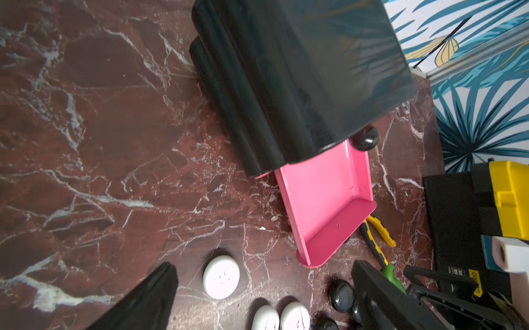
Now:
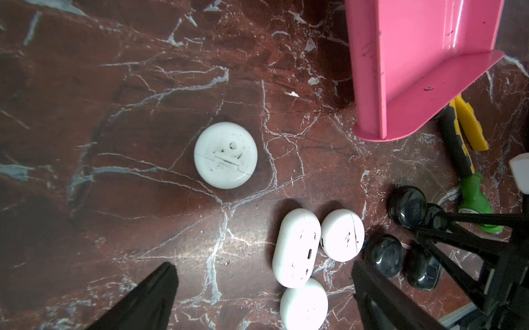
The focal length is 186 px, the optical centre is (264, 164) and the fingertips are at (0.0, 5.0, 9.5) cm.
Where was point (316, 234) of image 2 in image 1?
[275, 325]
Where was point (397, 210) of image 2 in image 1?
[333, 299]
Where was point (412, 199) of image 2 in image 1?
[342, 292]
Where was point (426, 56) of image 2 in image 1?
[335, 204]
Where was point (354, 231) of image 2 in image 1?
[301, 320]
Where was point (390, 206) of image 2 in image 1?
[329, 295]
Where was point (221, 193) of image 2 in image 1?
[216, 300]
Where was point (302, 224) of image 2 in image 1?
[266, 318]
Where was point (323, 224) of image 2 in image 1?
[281, 316]
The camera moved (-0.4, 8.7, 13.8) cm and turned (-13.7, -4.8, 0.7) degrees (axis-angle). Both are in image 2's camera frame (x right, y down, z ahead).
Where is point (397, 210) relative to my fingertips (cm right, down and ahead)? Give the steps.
Match in image 1: (333, 299)
Lens distortion: small
With the camera's turn undone = (333, 299) rotated by (13.7, 4.8, -0.7) degrees = (342, 242)
Parallax in x = 342 - 397 = -55 px
Pixels from centre = 342 - 264 = 78 px
Depth = (focal length * move right - pixels from centre * move ahead) / parallax = (186 * (-0.4) - 78 * 13.8) / (-55) = (-74.4 - 1076.4) / (-55) = -1150.8 / (-55) = 20.9 cm
Right of the camera: about 15.0 cm
Down from the camera: about 4.9 cm
Offset = (right, down, depth) - fingertips = (15.0, 4.9, 20.9) - (0.0, 5.0, 9.5) = (15.0, -0.1, 11.4) cm
If I closed now, would that point be between the fingertips? no
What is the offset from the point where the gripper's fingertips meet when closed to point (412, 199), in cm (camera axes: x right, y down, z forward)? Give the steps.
Match in image 1: (342, 292)
Lens distortion: small
With the camera's turn undone = (342, 292) rotated by (13.7, 4.8, -0.7) degrees = (351, 237)
Parallax in x = 351 - 412 = -61 px
Pixels from centre = 351 - 264 = 87 px
Depth = (focal length * move right - pixels from centre * move ahead) / parallax = (186 * (-0.4) - 87 * 13.8) / (-61) = (-74.4 - 1200.6) / (-61) = -1275 / (-61) = 20.9 cm
Right of the camera: about 16.8 cm
Down from the camera: about 3.7 cm
Offset = (right, down, depth) - fingertips = (16.8, 3.7, 20.9) - (0.0, 5.0, 9.5) = (16.8, -1.3, 11.4) cm
If I closed now, would that point be between the fingertips? no
